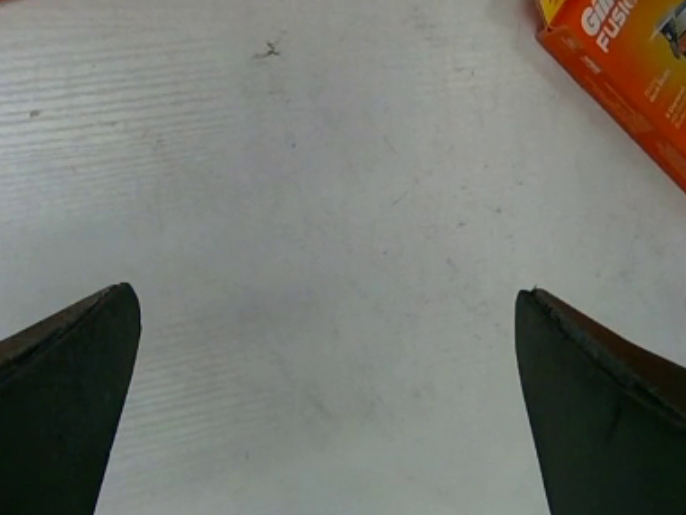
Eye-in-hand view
The camera's distance to point (317, 141) comes out to 13.4 in.
Point (645, 469) lies at roughly 3.4 in from the camera.
Point (512, 447) is at a depth of 15.6 in.
Depth-wise, of point (225, 510) and point (550, 207), the nearer is point (225, 510).
Point (281, 182) appears at a camera distance of 13.2 in.
The range from the camera to point (240, 281) is 13.1 in.
